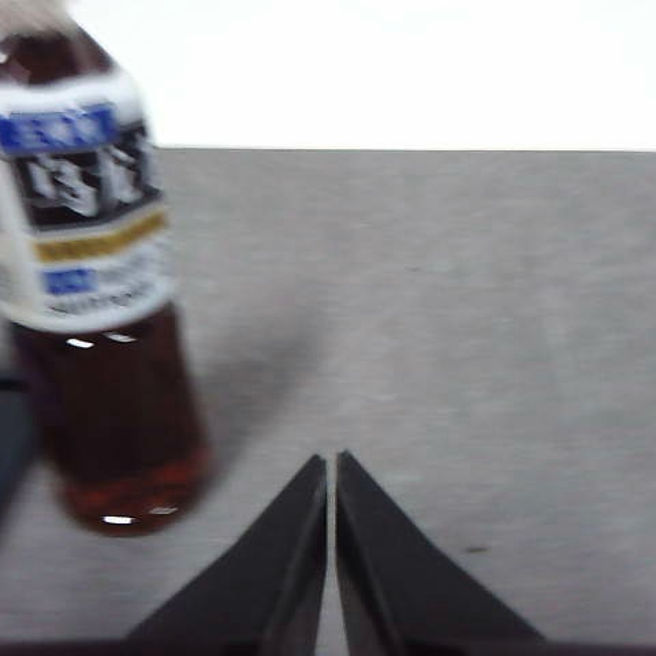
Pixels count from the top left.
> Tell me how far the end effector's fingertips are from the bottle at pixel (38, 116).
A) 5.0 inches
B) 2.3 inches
A)
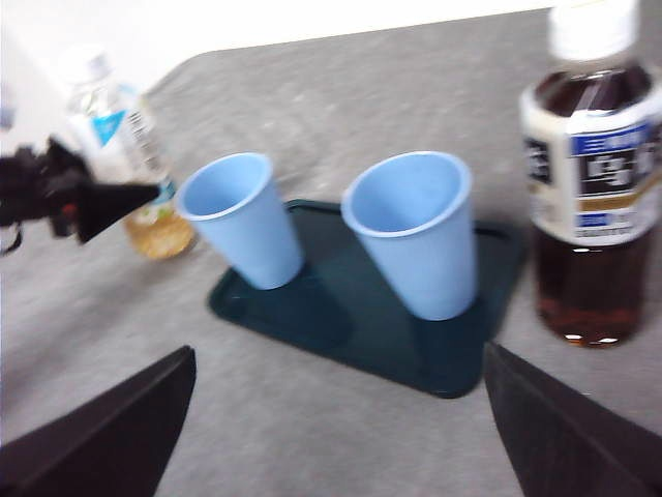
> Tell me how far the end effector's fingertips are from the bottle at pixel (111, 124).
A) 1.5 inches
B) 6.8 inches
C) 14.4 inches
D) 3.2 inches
C)
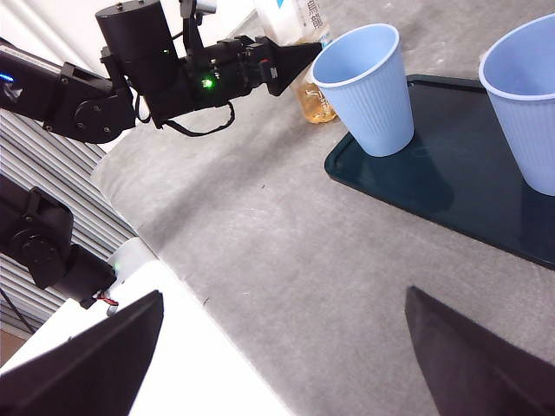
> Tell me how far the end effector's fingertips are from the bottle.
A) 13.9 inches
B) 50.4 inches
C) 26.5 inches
A)
